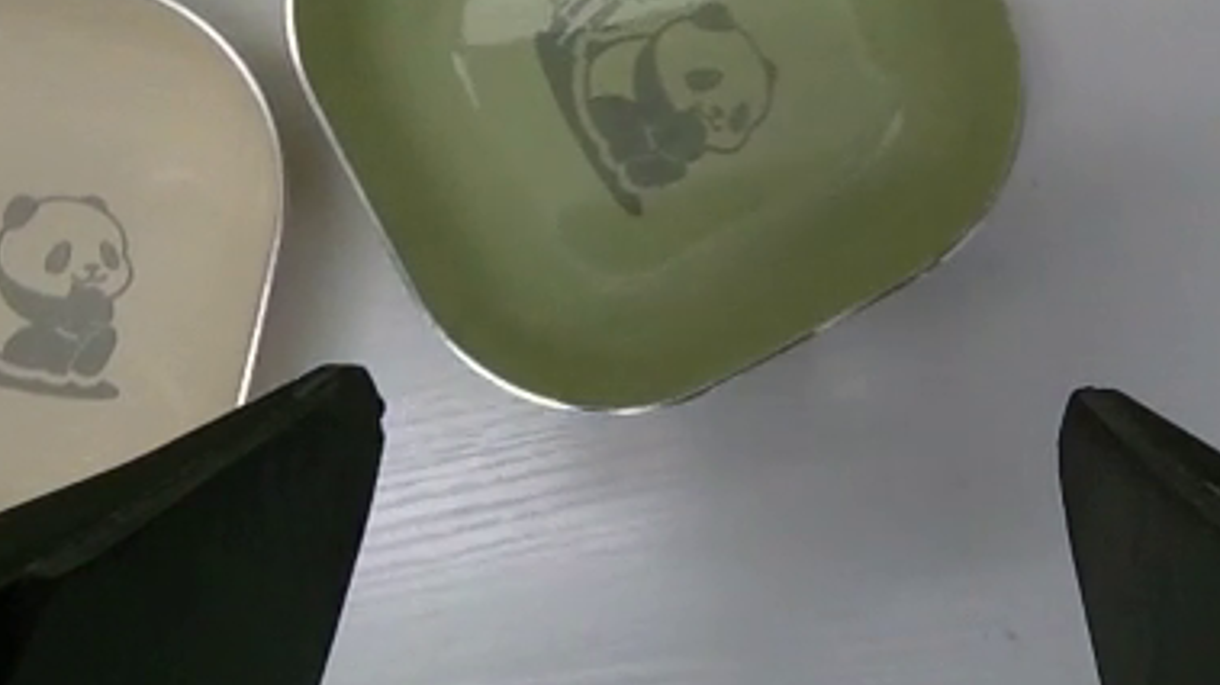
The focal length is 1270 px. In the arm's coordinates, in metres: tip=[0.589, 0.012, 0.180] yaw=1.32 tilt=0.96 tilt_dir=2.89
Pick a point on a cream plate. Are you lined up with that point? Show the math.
Cream plate: at (8, 178)
Where the gripper would land, going straight down: (735, 387)
Gap right in the picture ≈ -0.176 m
Gap up in the picture ≈ 0.048 m
Picture right, in the arm's axes = (cos(yaw), sin(yaw)) = (cos(1.32), sin(1.32)) = (0.248, 0.969)
Picture up, in the arm's axes = (-sin(yaw), cos(yaw)) = (-0.969, 0.248)
Move = gap right × picture right + gap up × picture up = -0.176 × (0.248, 0.969) + 0.048 × (-0.969, 0.248) = (-0.090, -0.159) m
Target = tip + move = (0.589, 0.012) + (-0.090, -0.159) = (0.499, -0.147) m
Distance to move = √((-0.090)² + (-0.159)²) = 0.183 m
Lined up (within 0.02 m)? 0.183 ≥ 0.02, so no
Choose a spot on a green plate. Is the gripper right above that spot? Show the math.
Green plate: at (651, 40)
Where the gripper would land, going straight down: (735, 387)
Gap right in the picture ≈ -0.021 m
Gap up in the picture ≈ 0.082 m
Picture right, in the arm's axes = (cos(yaw), sin(yaw)) = (cos(1.32), sin(1.32)) = (0.248, 0.969)
Picture up, in the arm's axes = (-sin(yaw), cos(yaw)) = (-0.969, 0.248)
Move = gap right × picture right + gap up × picture up = -0.021 × (0.248, 0.969) + 0.082 × (-0.969, 0.248) = (-0.085, 0.000) m
Target = tip + move = (0.589, 0.012) + (-0.085, 0.000) = (0.504, 0.012) m
Distance to move = √((-0.085)² + 0.000²) = 0.085 m
Lined up (within 0.02 m)? 0.085 ≥ 0.02, so no
